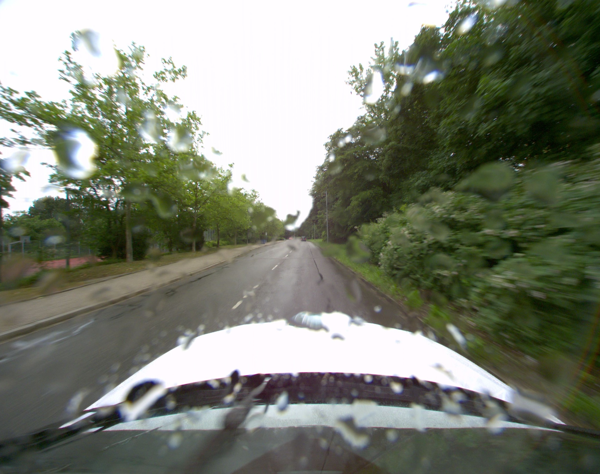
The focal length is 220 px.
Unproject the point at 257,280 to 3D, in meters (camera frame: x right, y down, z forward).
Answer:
(-1.62, 1.55, 7.88)

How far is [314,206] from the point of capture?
3819 centimetres

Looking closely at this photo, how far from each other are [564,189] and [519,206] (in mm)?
711

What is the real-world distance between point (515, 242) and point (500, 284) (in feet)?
3.99

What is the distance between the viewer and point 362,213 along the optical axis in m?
22.9

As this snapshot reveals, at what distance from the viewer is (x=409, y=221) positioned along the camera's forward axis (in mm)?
6359

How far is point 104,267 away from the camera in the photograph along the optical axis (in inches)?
441

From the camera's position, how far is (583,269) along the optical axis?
7.26ft

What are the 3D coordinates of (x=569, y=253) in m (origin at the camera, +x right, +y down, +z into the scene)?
(3.17, 0.21, 2.69)

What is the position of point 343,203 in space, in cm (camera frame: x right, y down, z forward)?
(427, -340, 2426)

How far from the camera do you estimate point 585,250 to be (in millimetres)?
2512

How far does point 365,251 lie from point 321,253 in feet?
34.5

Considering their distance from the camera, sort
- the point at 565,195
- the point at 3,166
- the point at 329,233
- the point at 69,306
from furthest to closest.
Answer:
the point at 329,233 > the point at 3,166 > the point at 69,306 > the point at 565,195

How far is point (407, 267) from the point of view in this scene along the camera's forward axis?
17.0ft

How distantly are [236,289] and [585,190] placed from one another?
7.07m

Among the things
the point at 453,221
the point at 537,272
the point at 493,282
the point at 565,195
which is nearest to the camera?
the point at 493,282

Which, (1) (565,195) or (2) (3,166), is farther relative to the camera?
(2) (3,166)

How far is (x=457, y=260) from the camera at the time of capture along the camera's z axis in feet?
12.9

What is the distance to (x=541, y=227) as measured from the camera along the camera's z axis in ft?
9.98

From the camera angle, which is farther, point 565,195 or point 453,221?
point 453,221

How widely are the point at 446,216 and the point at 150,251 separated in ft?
62.5

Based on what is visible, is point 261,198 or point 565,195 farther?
point 261,198

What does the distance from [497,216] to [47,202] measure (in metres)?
77.6
